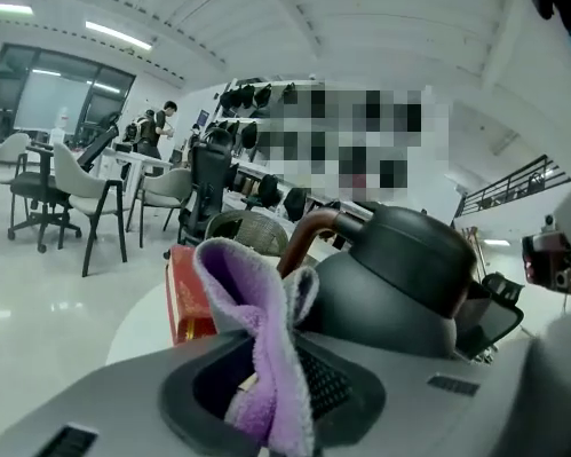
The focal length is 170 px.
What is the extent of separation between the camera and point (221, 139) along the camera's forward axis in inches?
45.08

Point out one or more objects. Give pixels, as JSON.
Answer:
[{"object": "purple cloth", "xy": [264, 322]}, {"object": "kettle", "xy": [398, 280]}]

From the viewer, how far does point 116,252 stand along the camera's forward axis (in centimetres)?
101.7

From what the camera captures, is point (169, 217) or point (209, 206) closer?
point (209, 206)

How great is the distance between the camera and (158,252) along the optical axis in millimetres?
1333

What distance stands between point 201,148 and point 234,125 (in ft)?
1.94

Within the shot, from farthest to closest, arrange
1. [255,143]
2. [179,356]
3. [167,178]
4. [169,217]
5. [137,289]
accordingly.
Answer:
[169,217] > [255,143] > [167,178] > [137,289] > [179,356]

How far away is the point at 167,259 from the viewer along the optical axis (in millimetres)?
1303

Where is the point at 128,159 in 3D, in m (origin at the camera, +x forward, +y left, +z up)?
(1.208, 1.461, 0.702)

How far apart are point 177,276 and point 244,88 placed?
198.8cm

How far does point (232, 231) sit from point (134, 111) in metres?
4.28

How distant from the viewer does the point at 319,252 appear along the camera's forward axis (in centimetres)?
121.3

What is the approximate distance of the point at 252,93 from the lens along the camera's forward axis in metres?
1.49

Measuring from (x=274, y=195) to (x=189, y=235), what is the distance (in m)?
0.76

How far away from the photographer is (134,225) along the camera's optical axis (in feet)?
5.07

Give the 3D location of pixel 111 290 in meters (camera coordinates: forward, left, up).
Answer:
(0.718, 1.083, -0.370)

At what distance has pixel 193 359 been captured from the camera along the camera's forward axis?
5.2 cm

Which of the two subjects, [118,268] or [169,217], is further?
[169,217]
